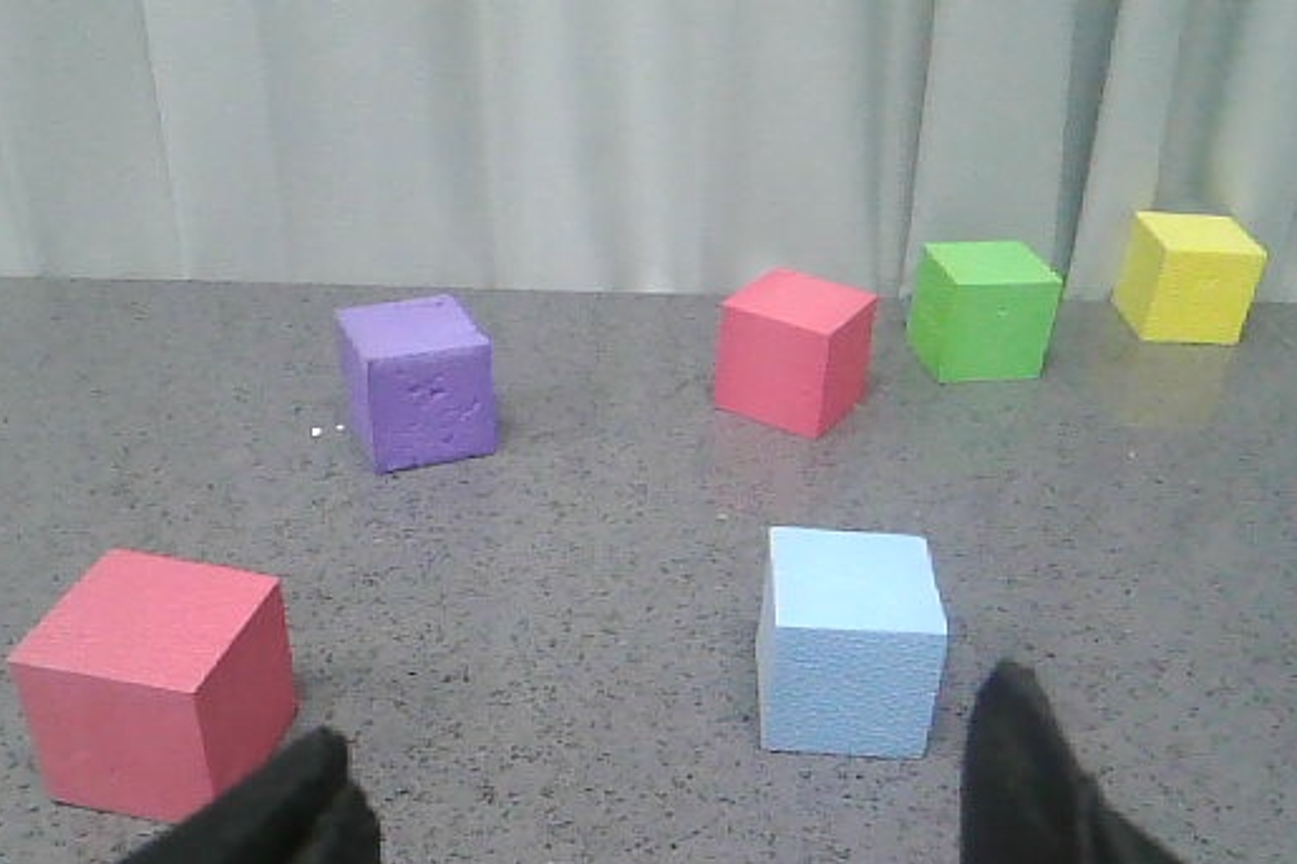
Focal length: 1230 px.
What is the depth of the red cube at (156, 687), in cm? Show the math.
Physical size ≈ 9.2 cm
Endpoints: (8, 662), (293, 710)
Size in pixels = sqrt((293 - 8)^2 + (710 - 662)^2) = 289 px
Distance from the camera = focal length * physical size / size in pixels = 1230 * 9.2 / 289 = 39.2 cm
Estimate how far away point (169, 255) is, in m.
0.746
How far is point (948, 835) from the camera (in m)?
0.421
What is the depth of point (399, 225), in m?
0.748
